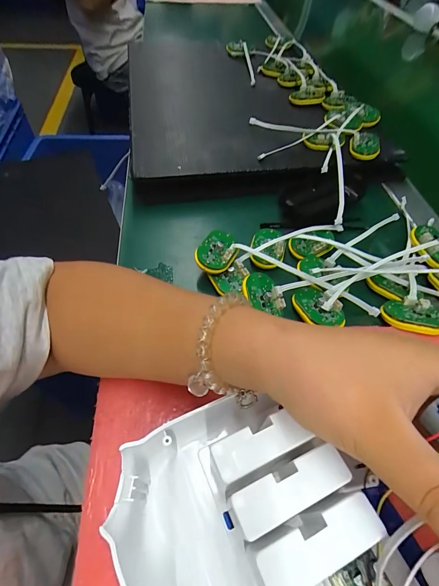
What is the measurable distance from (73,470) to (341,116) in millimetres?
544

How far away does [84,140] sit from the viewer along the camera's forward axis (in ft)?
2.589

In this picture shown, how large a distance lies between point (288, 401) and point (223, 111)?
904 mm

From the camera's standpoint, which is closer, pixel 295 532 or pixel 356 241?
pixel 295 532

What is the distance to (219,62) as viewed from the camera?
607 mm

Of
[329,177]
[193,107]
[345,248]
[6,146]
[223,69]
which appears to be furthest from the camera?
[6,146]

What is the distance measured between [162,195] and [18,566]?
1.150ft

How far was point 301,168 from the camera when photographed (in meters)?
0.378

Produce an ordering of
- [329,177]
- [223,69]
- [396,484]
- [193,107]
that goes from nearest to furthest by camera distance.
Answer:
[396,484], [329,177], [223,69], [193,107]

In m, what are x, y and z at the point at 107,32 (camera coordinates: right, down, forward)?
(-0.371, -0.863, 1.020)

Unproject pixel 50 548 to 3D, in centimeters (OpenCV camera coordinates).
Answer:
(-12.7, 19.2, 23.2)

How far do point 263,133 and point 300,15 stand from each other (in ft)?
4.836

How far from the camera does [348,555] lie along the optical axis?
0.133m

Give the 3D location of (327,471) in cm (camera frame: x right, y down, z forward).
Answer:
(5.3, 8.8, 15.1)

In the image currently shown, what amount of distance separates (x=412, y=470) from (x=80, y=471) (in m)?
0.363

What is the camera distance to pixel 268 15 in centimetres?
105.4

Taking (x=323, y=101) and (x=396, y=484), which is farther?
(x=323, y=101)

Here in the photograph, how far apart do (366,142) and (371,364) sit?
35.7 cm

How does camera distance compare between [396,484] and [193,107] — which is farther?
[193,107]

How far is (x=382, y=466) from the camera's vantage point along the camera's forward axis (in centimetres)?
11.7

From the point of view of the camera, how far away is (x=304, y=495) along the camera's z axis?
146 mm

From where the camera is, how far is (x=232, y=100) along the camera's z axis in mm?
777

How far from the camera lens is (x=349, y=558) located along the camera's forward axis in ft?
0.435
